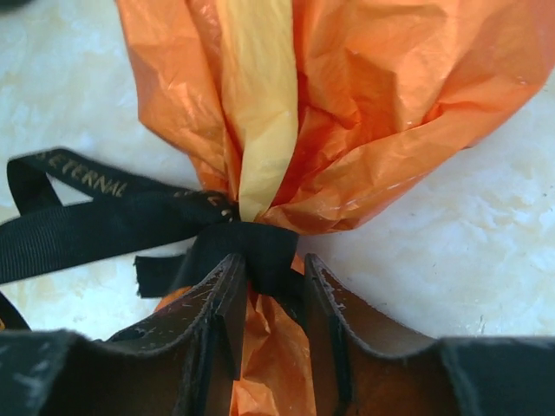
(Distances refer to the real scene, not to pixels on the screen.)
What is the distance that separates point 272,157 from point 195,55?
0.199ft

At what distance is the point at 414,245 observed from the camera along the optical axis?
201 millimetres

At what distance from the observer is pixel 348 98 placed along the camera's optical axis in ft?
0.498

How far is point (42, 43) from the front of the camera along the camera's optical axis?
28.4 cm

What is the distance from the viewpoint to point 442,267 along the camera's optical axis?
7.72 inches

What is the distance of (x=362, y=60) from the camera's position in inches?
5.30

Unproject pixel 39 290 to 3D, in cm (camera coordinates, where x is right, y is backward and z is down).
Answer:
(-15.8, -24.9, 5.5)

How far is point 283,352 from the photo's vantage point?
0.161 m

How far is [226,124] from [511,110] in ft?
0.357

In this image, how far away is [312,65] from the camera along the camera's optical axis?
0.458ft

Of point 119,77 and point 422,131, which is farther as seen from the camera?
point 119,77

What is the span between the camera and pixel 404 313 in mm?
197

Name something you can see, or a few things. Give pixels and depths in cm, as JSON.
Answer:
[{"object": "single bouquet", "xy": [367, 112], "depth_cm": 14.7}]

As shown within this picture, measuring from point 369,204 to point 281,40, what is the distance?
0.070 m

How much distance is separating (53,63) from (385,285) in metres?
0.280

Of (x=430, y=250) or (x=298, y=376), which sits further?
(x=430, y=250)

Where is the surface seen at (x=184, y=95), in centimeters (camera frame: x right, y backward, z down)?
(-4.0, -16.3, -4.9)
